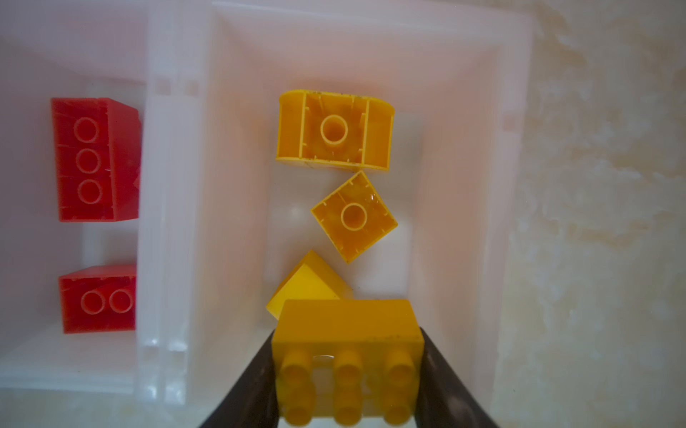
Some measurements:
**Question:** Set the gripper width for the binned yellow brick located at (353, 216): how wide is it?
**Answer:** 32 millimetres.

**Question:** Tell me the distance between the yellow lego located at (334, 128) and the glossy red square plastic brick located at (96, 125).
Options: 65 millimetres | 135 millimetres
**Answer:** 135 millimetres

